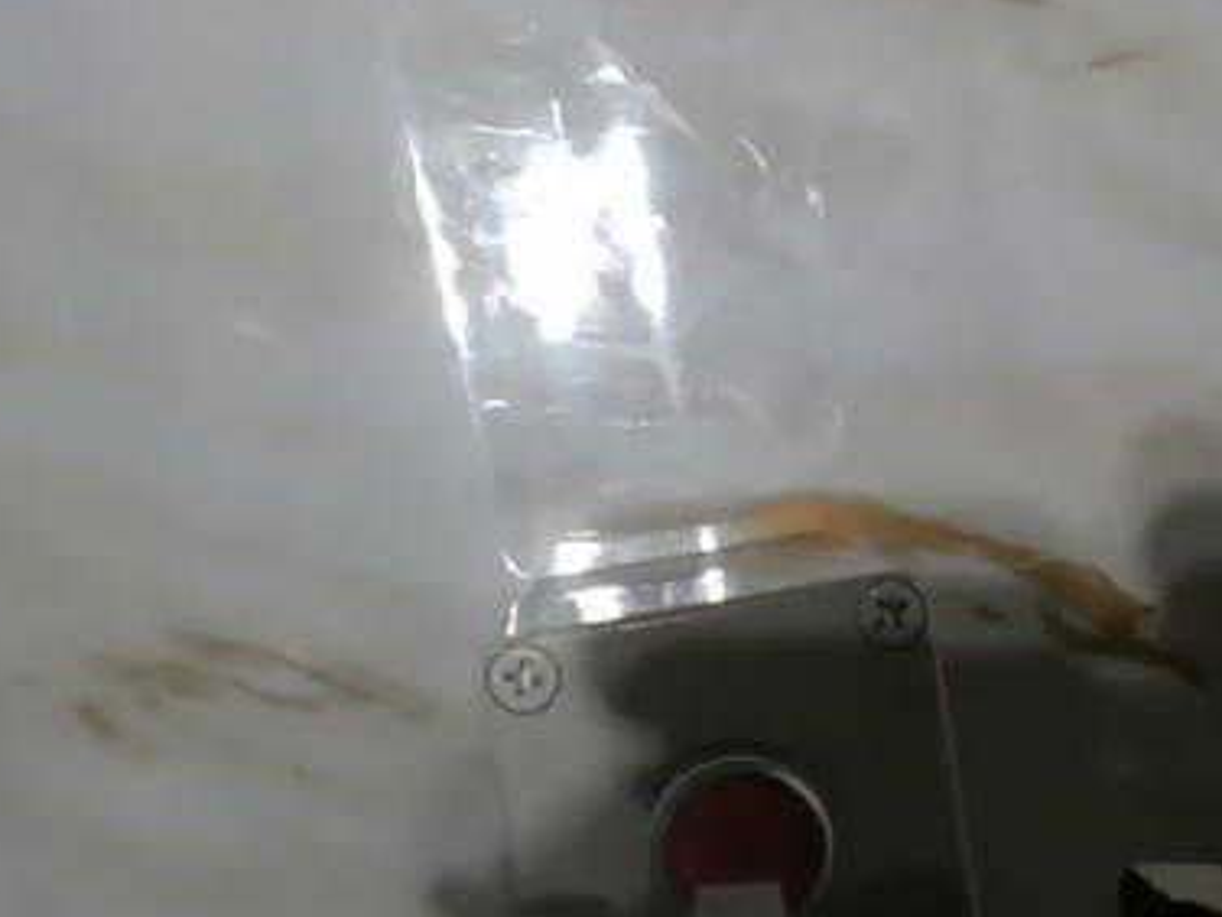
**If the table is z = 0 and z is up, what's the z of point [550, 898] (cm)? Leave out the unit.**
8.5

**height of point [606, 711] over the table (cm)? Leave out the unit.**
8.4

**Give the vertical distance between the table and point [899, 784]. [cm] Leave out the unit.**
8.5

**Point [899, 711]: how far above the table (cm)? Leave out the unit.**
8.4

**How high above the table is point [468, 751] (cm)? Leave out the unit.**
0.0

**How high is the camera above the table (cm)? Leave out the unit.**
31.4

